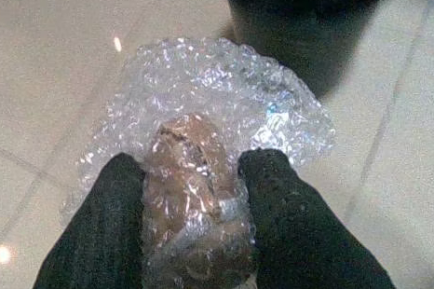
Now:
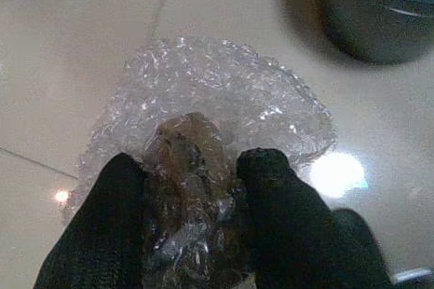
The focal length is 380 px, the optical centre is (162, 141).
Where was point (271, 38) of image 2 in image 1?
hidden
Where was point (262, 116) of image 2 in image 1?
moved
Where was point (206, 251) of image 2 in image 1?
moved
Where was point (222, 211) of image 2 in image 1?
moved
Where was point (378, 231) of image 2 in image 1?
hidden
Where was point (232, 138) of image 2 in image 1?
moved
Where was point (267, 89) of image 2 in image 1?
moved
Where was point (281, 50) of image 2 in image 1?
hidden
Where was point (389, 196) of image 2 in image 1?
hidden
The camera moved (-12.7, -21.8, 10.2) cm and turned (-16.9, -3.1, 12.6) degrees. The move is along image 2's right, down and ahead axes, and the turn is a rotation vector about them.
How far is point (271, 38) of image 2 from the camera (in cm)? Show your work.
Same point in image 1: hidden, so can't triangulate
Estimated depth ≈ 62.0 cm
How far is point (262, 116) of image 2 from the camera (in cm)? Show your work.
Same point in image 1: it moved, so can't triangulate
Estimated depth ≈ 11.5 cm
